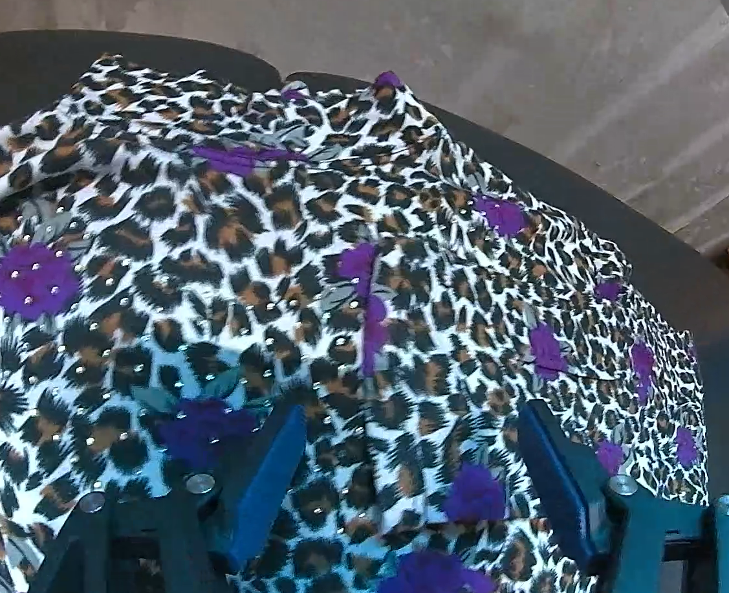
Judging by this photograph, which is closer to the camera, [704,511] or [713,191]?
[704,511]

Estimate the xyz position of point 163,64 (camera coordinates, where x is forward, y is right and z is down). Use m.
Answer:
(0.172, -0.115, -0.124)

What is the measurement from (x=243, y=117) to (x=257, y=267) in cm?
8.4

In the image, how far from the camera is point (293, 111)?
0.193 m

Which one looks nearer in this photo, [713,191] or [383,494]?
[383,494]

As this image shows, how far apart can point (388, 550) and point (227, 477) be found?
0.082 meters

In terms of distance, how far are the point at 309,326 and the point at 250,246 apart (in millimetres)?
39

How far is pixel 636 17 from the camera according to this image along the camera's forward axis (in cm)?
27.4

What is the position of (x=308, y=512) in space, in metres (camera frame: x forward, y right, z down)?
(0.121, -0.021, 0.073)

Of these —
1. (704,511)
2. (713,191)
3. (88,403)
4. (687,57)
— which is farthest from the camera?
(713,191)

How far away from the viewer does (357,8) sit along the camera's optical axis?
1.042ft

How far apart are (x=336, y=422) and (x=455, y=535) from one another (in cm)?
6.7

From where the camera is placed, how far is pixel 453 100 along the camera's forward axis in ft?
1.377

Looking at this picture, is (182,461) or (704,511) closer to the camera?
(704,511)

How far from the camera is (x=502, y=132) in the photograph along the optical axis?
45.9 centimetres

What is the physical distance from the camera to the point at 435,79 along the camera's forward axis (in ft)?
1.298

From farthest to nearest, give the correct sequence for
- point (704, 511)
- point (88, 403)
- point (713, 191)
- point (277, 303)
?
point (713, 191) > point (277, 303) > point (88, 403) > point (704, 511)

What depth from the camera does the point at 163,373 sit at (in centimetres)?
11.8

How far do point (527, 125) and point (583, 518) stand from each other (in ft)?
1.618

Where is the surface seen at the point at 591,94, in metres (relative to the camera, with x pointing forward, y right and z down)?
(0.387, 0.273, -0.250)

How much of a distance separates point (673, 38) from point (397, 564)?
544 mm

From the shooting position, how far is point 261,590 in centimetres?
10.3

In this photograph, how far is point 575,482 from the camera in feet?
0.234
